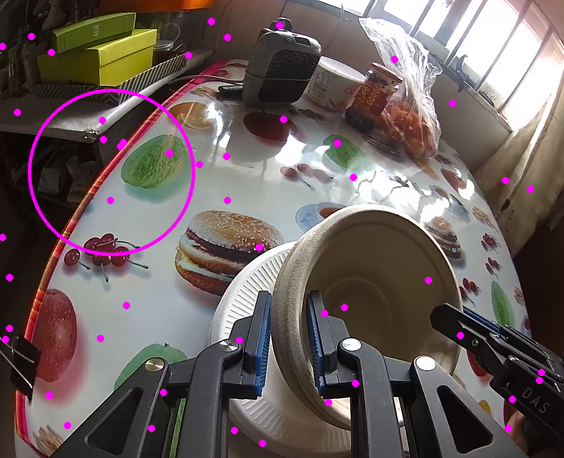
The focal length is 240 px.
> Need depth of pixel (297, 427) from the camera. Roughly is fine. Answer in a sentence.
The distance from the camera to pixel (297, 427) comes out to 115 millimeters.
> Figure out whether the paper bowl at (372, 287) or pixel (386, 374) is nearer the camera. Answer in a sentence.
Between pixel (386, 374) and the paper bowl at (372, 287), the one closer to the camera is pixel (386, 374).
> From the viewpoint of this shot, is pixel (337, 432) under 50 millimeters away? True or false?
False.
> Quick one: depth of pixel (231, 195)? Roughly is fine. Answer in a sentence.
Judging by eye, pixel (231, 195) is 240 millimeters from the camera.
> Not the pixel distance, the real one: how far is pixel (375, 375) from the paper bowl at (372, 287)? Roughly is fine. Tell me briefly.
Straight-line distance, pixel (375, 375) to the paper bowl at (372, 287): 112 millimeters.
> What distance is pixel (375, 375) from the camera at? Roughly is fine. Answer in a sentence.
From where the picture was taken, pixel (375, 375) is about 60 millimeters away.
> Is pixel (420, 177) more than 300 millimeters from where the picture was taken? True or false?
True.
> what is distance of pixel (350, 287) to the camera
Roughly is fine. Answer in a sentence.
From the viewpoint of this photo, pixel (350, 287) is 162 millimeters away.
